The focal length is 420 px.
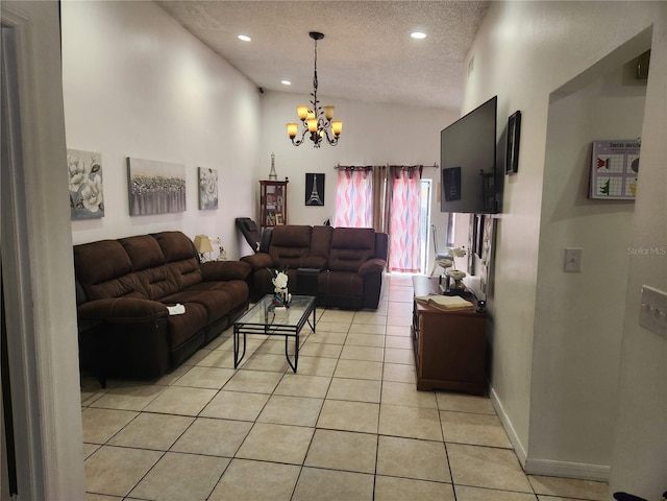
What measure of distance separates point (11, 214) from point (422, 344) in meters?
2.58

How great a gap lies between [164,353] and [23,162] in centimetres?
214

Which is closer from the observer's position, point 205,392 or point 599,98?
point 599,98

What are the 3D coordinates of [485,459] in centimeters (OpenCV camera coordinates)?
(84, 116, 233)

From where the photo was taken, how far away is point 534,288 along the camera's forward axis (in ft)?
7.07

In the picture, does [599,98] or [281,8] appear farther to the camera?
[281,8]

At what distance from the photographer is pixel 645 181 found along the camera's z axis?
129 centimetres

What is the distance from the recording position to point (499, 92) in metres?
3.04

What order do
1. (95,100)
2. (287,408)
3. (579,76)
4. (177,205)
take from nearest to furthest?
1. (579,76)
2. (287,408)
3. (95,100)
4. (177,205)

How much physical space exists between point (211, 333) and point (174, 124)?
101 inches

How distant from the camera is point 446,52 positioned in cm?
465

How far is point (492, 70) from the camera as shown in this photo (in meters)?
3.28

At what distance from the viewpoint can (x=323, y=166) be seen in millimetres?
7883

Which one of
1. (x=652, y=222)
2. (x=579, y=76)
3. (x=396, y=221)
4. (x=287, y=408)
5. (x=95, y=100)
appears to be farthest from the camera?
(x=396, y=221)

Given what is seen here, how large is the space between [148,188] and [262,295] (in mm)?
2017

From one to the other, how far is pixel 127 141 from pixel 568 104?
149 inches

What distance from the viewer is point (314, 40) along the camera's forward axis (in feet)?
15.6

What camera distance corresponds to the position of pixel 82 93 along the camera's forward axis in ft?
11.4

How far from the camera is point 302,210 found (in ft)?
26.3

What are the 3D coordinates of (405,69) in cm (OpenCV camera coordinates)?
(94, -235, 547)

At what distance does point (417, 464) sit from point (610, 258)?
1.45 meters

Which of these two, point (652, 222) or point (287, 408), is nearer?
point (652, 222)

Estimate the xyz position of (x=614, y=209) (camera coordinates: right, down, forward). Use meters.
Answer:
(1.34, -0.20, 2.01)
